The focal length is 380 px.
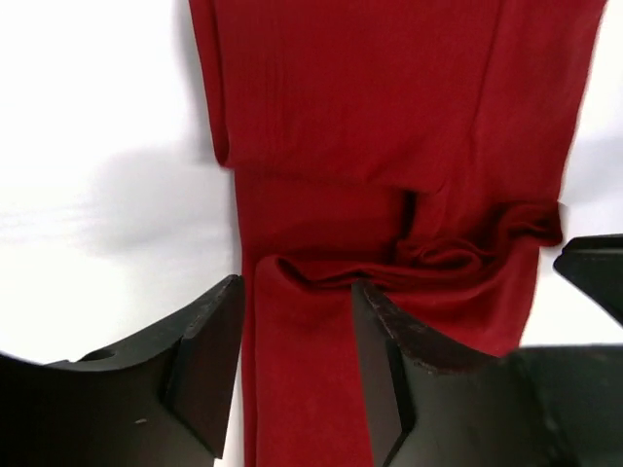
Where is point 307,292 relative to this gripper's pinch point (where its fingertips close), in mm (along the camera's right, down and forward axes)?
(2, 9, 34)

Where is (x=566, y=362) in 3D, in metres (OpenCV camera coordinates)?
(0.022, 0.011, 0.033)

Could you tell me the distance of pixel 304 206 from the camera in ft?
0.588

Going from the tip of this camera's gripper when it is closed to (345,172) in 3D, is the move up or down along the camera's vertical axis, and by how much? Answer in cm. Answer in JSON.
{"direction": "up", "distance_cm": 4.7}

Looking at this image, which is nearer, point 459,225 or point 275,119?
point 275,119

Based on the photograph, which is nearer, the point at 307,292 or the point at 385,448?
the point at 385,448

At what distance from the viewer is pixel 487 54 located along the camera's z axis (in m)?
0.199

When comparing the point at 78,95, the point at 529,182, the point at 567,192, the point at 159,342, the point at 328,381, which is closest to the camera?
the point at 159,342

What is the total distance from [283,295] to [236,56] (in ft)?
0.347

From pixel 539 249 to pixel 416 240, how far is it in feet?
0.304

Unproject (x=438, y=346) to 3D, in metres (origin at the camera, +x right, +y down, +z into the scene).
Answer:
(0.025, 0.022, 0.077)

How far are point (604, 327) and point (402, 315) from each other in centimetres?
36.4

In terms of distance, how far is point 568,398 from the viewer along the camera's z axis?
31 millimetres

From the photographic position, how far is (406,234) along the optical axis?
0.664ft

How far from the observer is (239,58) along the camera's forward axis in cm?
15.5

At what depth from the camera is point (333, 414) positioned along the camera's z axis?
0.211 m

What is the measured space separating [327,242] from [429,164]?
0.212 ft

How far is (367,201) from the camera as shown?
0.190m

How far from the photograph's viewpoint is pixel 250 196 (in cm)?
17.0

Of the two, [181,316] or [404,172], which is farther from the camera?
[404,172]

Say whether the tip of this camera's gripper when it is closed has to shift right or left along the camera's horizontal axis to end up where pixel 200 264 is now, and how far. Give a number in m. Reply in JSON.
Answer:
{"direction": "left", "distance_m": 0.048}

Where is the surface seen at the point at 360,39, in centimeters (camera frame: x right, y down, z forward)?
(2.1, -9.0, 17.1)

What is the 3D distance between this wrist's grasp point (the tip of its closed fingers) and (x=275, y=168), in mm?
51

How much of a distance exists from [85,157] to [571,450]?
0.549ft

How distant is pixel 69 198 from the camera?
0.150 metres

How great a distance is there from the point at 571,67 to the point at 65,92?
0.856 feet

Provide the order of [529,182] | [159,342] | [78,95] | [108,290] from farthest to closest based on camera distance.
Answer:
[529,182] > [108,290] > [78,95] > [159,342]
